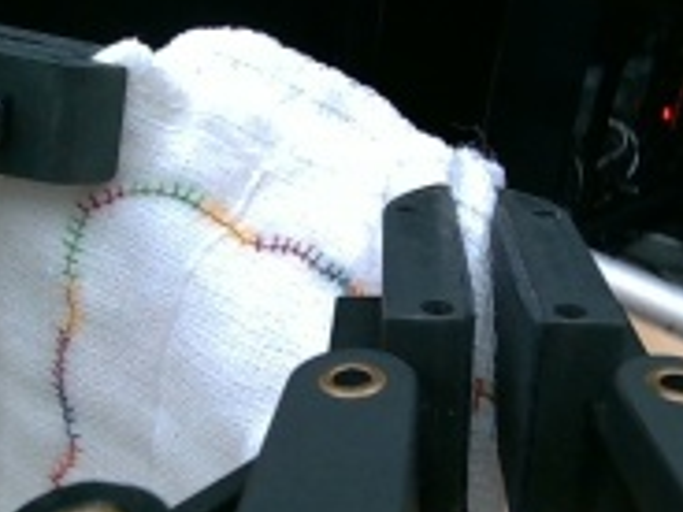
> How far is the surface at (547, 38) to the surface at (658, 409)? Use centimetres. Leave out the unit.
154.9
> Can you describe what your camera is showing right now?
A white cloth with a line of multicoloured stitching is pinched between my two black gripper fingers. Another black piece, which looks like part of a gripper, is at the upper left over the cloth. The background is mostly dark, with a small red light and some wires on the right.
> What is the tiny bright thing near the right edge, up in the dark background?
It is a small red light.
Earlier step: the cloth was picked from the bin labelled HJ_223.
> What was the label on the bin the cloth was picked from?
HJ_223
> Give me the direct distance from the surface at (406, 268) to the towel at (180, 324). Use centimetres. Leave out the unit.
6.9
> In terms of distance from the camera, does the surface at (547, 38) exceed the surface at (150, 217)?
yes
